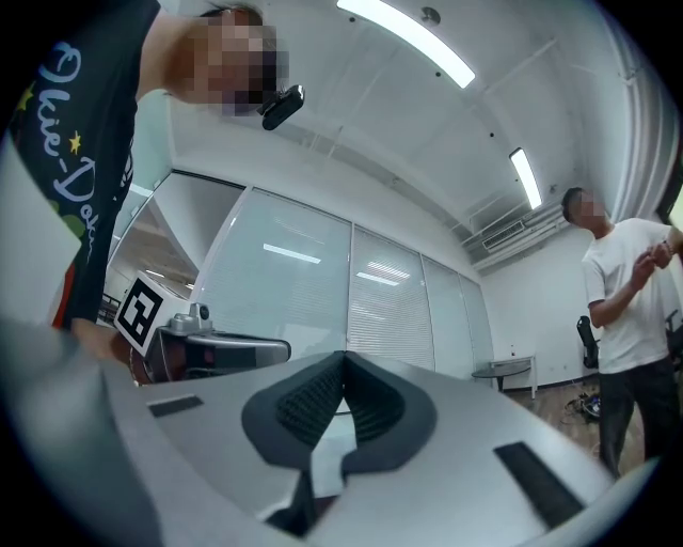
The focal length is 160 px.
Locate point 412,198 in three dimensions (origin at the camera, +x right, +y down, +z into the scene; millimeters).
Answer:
(1250, -1398, 2674)

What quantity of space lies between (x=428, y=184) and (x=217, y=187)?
2.862 meters

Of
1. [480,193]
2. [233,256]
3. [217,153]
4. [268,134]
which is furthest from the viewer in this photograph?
[480,193]

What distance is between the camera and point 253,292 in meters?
1.042

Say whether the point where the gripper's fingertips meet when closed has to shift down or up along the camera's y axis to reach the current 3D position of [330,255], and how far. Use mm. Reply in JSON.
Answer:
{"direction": "up", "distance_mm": 222}

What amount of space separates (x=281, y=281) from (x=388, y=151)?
7.337ft

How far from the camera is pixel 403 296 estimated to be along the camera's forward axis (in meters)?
1.705

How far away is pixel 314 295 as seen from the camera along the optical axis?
124.7 centimetres

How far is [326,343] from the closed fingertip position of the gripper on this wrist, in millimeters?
1143

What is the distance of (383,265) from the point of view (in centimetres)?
174.1

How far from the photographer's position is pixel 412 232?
7.511 feet

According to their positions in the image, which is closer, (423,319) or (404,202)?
(423,319)

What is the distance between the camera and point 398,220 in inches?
87.73

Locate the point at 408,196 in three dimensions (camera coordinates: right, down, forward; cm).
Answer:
(115.9, -142.0, 264.9)

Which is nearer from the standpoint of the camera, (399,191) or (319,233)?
(319,233)

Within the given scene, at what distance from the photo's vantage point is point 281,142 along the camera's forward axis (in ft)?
5.862

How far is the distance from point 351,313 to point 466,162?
274.4cm

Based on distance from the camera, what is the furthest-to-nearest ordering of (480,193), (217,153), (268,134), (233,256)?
1. (480,193)
2. (268,134)
3. (217,153)
4. (233,256)

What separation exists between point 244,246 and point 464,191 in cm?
332.1

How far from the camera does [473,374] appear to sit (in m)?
1.721

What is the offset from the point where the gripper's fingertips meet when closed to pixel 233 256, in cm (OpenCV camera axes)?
(-81.5, -18.2, 94.7)

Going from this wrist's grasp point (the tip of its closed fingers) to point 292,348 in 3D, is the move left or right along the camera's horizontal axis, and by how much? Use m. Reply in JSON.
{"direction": "left", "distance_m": 0.346}

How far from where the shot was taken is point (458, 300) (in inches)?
89.39

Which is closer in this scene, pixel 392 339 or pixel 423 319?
pixel 392 339

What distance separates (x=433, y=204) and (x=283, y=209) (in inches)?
107.36

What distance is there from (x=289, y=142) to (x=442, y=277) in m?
3.020

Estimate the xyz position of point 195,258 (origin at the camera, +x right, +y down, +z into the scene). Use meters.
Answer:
(-1.175, -0.129, 1.008)
